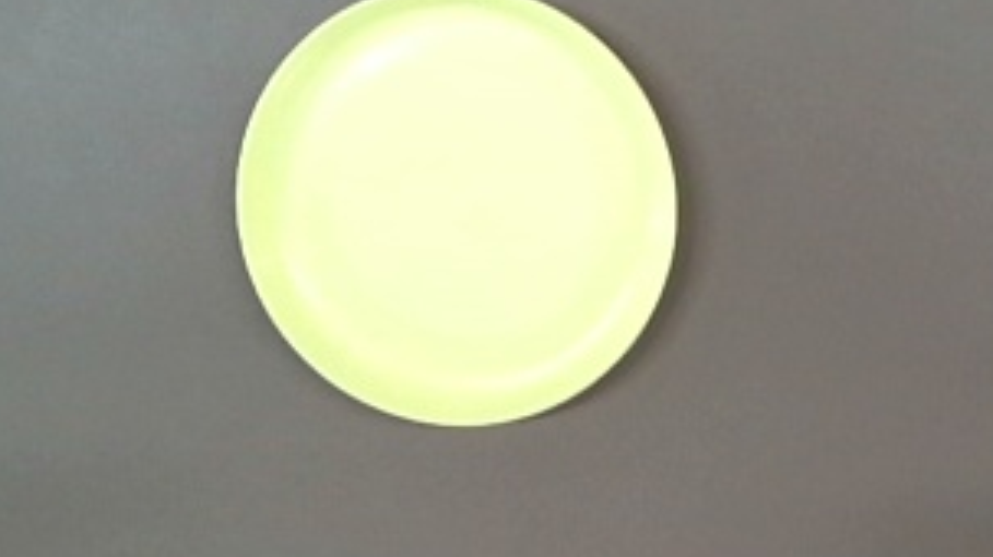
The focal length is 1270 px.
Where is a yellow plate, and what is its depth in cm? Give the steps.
Location: (453, 162)
Endpoints: (298, 45), (615, 363)
Size in pixels = √((615 - 298)² + (363 - 45)²) = 449 px
True size ≈ 18.7 cm
Distance from the camera = focal length · true size / size in pixels = 1270 · 18.7 / 449 = 52.9 cm
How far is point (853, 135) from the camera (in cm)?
53.9
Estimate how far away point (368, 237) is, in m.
0.549
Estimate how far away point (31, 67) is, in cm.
54.4
